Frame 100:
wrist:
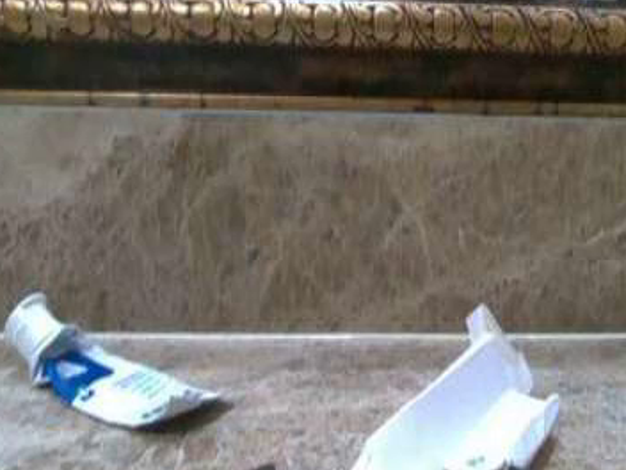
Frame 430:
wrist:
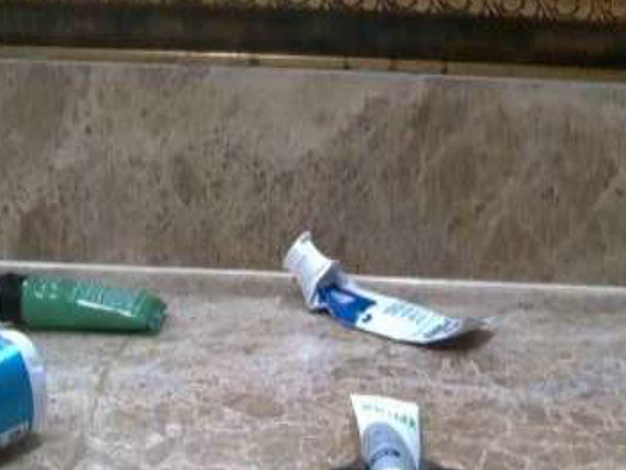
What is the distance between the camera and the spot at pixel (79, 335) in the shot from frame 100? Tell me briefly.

38.4 centimeters from the camera.

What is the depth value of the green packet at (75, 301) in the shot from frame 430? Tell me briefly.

The green packet at (75, 301) in the shot from frame 430 sits about 36.6 centimeters away.

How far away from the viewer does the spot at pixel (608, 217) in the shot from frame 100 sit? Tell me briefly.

It's 40.6 centimeters away.

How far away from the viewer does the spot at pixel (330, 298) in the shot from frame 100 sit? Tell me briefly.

Its depth is about 42.0 centimeters.

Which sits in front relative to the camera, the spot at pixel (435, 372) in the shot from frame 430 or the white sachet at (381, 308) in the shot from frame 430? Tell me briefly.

It's the spot at pixel (435, 372) in the shot from frame 430.

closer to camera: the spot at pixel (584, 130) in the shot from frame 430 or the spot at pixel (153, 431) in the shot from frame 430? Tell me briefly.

The spot at pixel (153, 431) in the shot from frame 430 is closer.

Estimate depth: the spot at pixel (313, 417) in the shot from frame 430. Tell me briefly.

Somewhere near 28.5 centimeters.

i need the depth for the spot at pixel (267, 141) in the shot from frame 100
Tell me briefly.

40.6 centimeters.

